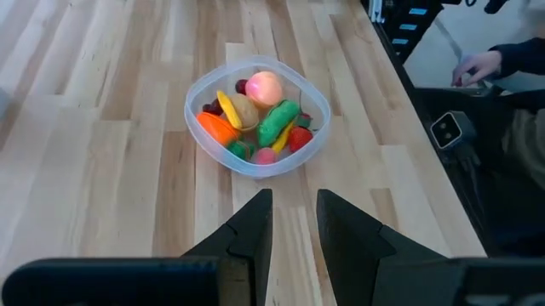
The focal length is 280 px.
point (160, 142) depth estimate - 0.362 m
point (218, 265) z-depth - 0.036 m
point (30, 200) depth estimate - 0.298 m
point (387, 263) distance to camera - 0.056 m
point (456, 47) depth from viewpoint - 2.345 m
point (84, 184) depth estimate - 0.317 m
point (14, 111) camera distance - 0.351 m
